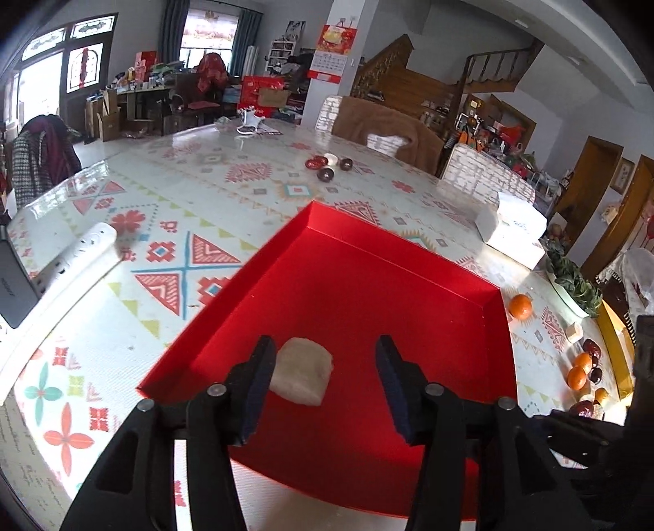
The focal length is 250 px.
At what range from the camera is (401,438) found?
136 millimetres

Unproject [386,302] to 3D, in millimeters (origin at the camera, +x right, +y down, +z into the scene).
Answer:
(55, 25, 224)

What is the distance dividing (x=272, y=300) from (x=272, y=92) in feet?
8.783

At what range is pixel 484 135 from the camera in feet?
7.030

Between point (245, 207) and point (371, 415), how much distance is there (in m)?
0.259

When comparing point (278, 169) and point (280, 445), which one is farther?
point (278, 169)

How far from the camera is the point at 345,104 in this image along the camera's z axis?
77.3cm

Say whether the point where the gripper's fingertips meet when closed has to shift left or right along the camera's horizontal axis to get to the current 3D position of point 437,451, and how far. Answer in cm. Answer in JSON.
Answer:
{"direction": "right", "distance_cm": 2.9}

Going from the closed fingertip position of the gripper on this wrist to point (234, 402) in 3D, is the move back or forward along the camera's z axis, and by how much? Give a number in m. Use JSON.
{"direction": "back", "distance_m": 0.059}

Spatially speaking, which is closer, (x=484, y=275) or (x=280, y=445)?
(x=280, y=445)

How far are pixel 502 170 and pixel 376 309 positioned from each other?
901 millimetres

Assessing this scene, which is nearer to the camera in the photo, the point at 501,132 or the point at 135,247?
the point at 135,247

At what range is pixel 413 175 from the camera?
568 mm

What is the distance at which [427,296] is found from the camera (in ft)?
0.801

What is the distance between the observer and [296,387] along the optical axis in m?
0.124

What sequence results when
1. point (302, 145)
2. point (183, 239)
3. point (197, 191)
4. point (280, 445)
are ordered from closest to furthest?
point (280, 445)
point (183, 239)
point (197, 191)
point (302, 145)

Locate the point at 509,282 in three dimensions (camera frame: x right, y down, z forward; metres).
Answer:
(0.293, 0.011, 0.324)

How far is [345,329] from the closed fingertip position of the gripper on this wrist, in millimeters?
65

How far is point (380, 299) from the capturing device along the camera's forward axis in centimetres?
22.5

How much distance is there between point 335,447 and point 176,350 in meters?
0.109

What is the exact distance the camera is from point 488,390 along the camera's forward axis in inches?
6.81

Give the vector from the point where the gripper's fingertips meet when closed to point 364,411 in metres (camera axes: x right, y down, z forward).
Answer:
(0.026, 0.055, 0.017)

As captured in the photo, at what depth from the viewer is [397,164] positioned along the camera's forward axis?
60.2cm

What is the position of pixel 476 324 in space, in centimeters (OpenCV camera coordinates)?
(16.1, 5.3, 23.2)

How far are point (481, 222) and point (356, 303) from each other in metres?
0.368

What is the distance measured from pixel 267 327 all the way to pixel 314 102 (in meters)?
2.661

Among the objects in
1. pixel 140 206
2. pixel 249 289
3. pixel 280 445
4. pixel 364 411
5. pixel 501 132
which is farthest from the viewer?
pixel 501 132
